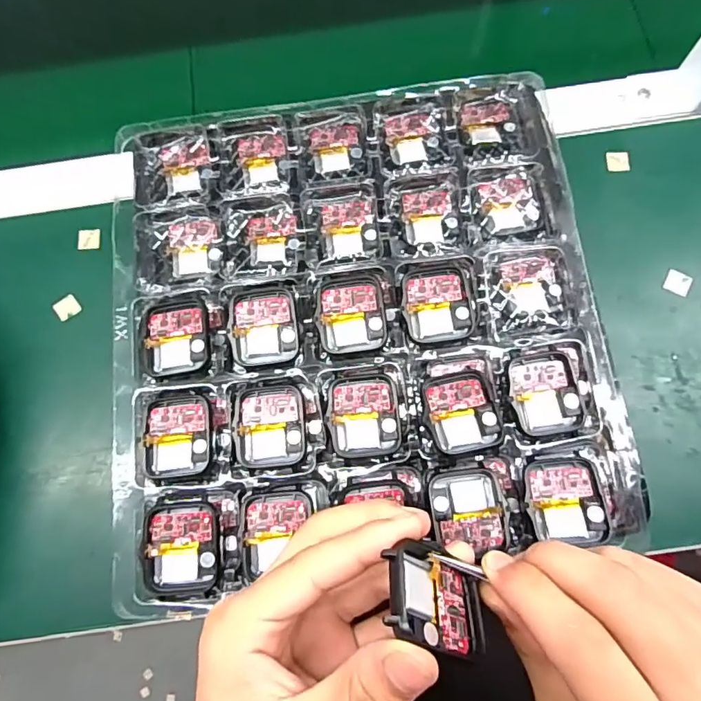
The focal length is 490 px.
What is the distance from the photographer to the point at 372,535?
186mm

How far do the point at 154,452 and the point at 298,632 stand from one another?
4.70 inches

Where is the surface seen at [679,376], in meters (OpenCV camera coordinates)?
(0.220, 0.017, 0.324)

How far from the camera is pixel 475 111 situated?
12.49 inches

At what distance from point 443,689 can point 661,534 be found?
0.211 m

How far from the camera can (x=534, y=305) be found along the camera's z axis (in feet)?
0.926

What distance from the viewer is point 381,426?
0.259 meters

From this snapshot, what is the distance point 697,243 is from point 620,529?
22.6cm

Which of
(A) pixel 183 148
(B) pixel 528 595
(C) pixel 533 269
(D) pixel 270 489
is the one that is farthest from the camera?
(A) pixel 183 148

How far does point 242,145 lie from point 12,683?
44.22 inches

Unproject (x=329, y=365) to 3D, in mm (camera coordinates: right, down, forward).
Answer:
(-12, 8, 278)

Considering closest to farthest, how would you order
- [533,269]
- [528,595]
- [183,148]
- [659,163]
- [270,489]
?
[528,595] < [270,489] < [533,269] < [183,148] < [659,163]

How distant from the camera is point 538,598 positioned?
174 mm

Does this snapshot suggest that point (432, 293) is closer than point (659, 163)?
Yes

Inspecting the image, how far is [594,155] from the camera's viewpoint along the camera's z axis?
36.4 cm

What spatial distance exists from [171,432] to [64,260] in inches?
7.76

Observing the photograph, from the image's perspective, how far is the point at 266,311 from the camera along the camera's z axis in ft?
0.914

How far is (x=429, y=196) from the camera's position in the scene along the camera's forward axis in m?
0.303

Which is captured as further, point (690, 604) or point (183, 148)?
point (183, 148)

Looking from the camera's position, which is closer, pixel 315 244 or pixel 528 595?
pixel 528 595

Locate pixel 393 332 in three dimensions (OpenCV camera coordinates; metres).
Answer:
(0.025, -0.010, 0.279)

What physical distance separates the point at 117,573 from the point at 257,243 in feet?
0.644

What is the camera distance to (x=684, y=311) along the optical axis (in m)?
0.336
